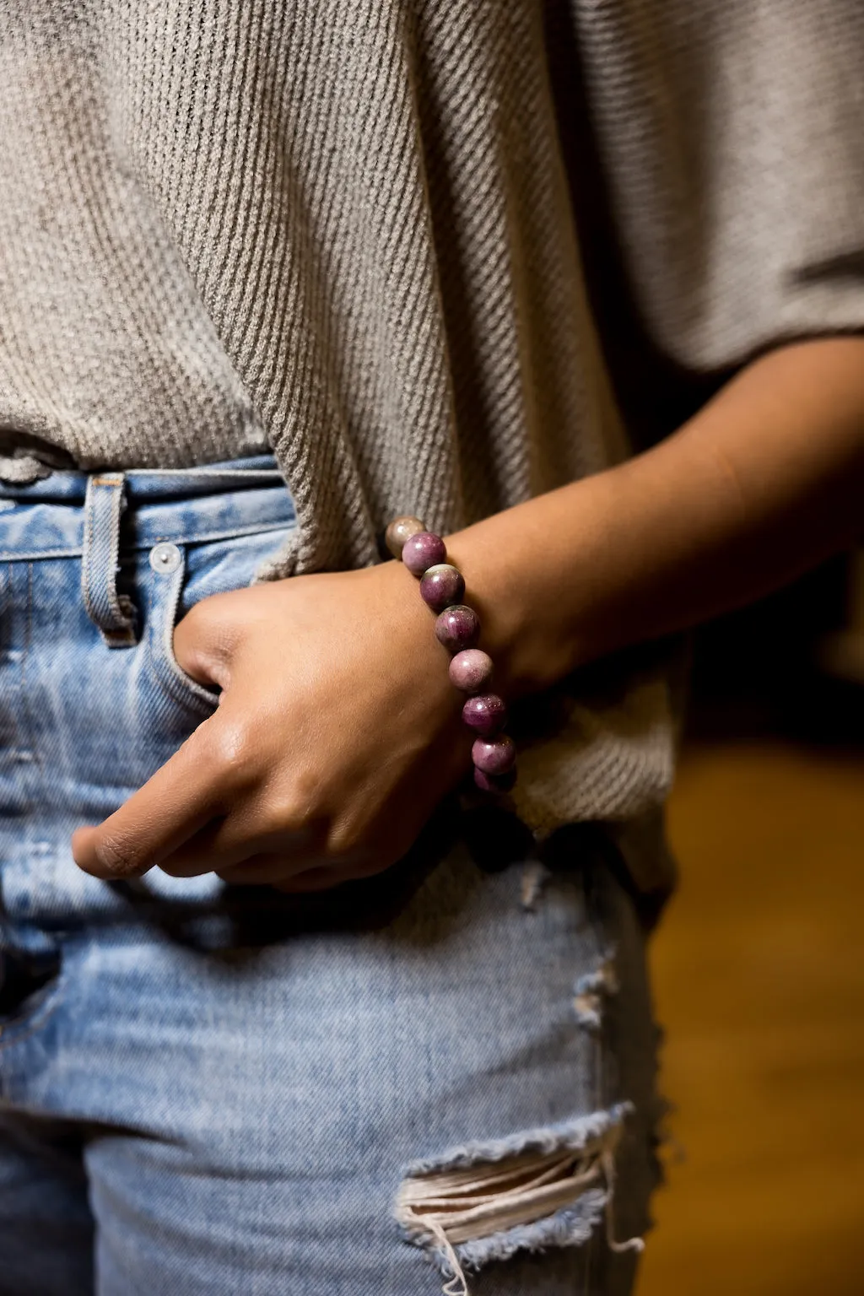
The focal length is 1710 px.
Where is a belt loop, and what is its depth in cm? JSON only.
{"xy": [105, 560], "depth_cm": 47.0}
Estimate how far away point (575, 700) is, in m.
0.51
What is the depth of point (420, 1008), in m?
0.48
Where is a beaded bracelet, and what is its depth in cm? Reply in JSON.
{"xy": [460, 647], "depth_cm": 45.5}
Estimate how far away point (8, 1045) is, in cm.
51.4
